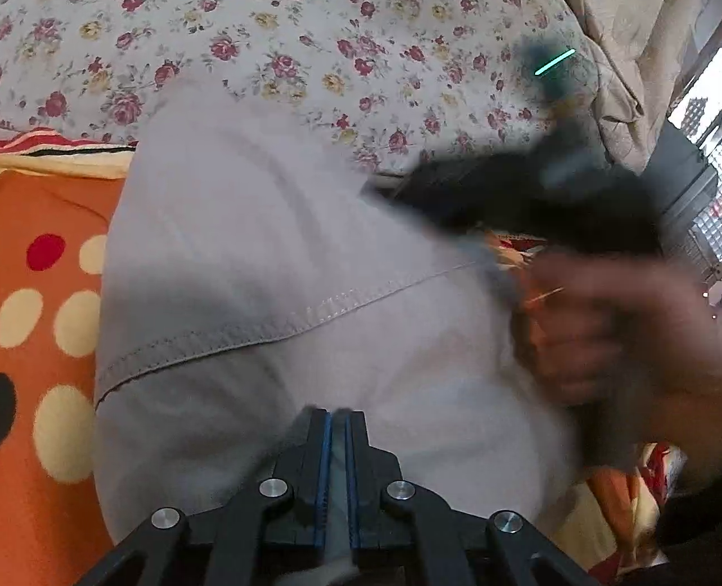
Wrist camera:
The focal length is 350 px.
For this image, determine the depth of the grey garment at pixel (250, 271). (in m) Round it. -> 0.12 m.
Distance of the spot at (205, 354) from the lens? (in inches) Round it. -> 4 in.
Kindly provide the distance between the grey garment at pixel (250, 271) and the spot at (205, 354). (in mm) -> 37 mm.
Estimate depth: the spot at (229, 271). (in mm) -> 121 mm.
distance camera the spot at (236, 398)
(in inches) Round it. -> 4 in.
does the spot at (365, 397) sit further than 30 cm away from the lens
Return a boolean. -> False
